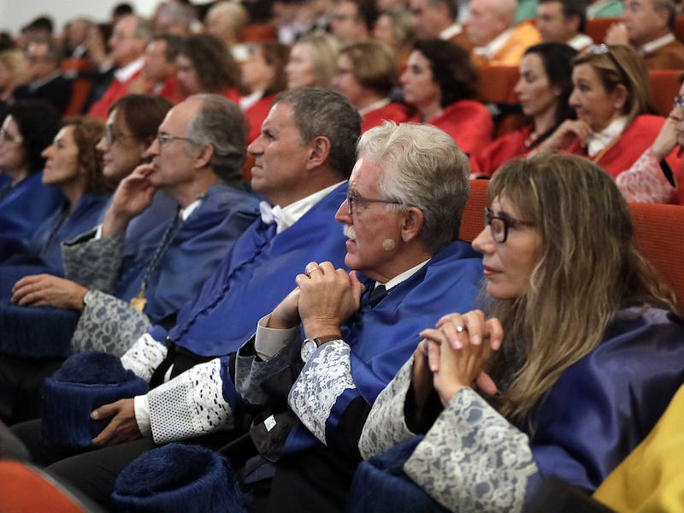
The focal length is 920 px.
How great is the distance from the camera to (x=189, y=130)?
9.27 feet

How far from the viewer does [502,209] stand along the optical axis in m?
1.52

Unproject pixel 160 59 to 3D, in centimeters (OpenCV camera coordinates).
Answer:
(-107, -116, 545)

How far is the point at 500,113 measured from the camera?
13.3 ft

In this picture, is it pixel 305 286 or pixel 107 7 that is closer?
pixel 305 286

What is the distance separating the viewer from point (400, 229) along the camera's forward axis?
6.15ft

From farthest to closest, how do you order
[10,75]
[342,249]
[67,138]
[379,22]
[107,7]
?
1. [107,7]
2. [10,75]
3. [379,22]
4. [67,138]
5. [342,249]

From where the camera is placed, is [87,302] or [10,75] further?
[10,75]

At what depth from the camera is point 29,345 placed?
2.62 m

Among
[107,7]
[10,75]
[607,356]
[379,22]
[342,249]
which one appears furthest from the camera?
[107,7]

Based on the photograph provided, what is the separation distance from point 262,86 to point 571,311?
3.99 meters

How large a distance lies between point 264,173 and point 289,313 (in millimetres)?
614

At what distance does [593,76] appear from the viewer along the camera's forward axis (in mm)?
3113

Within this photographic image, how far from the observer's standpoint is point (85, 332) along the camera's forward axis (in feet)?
8.48

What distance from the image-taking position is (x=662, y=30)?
14.1 ft

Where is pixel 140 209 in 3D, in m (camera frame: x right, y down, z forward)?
(-0.64, -0.15, 2.94)

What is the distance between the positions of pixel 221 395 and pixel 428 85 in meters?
2.27

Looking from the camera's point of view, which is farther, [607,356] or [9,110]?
[9,110]

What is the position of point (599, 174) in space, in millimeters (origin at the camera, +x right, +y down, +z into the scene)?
(417, -132, 1487)

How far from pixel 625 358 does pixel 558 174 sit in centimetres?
31

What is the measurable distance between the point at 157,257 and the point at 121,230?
0.24m

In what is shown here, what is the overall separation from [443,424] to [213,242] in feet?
4.81

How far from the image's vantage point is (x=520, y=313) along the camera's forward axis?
154 cm
